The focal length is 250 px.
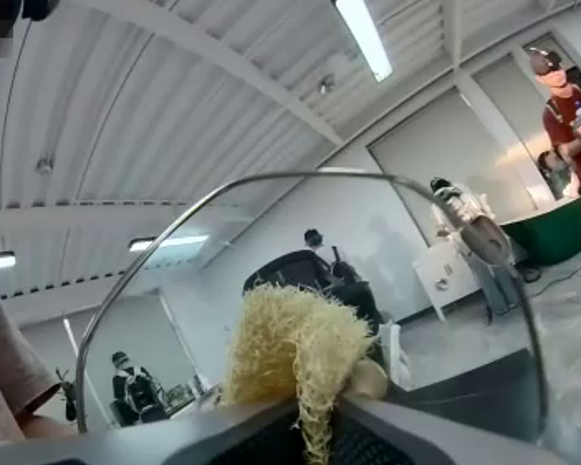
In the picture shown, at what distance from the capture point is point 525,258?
2.09 m

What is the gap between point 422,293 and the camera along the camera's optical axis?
2.98 metres

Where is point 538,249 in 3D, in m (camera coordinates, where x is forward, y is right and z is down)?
(1.863, 2.550, 0.078)

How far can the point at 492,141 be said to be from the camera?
2596 mm

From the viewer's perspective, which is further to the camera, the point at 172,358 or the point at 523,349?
the point at 172,358

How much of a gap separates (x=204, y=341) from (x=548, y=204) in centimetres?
589.2

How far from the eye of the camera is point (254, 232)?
14.638 feet

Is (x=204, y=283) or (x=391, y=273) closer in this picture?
(x=391, y=273)

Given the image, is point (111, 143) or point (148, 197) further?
point (148, 197)

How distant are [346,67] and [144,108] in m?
1.90

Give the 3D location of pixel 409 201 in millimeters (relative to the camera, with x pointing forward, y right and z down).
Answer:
(3158, 1591, -459)

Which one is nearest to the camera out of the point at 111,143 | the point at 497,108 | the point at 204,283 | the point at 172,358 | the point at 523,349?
the point at 523,349

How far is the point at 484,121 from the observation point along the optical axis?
2.59 m

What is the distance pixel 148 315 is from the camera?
13.377 ft

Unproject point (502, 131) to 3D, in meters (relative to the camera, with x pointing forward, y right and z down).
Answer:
(2.472, 2.617, -1.397)

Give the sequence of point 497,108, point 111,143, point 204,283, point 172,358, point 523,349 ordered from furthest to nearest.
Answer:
point 204,283 → point 172,358 → point 497,108 → point 111,143 → point 523,349

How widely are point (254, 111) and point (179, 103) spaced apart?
751mm

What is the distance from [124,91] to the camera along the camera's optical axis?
1.55 metres

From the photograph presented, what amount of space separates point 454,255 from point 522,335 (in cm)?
130.6

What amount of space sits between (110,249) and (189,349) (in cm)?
229.0

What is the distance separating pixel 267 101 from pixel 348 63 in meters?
0.91

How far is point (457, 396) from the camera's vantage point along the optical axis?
0.32 meters

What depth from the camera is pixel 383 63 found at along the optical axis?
2.01 metres
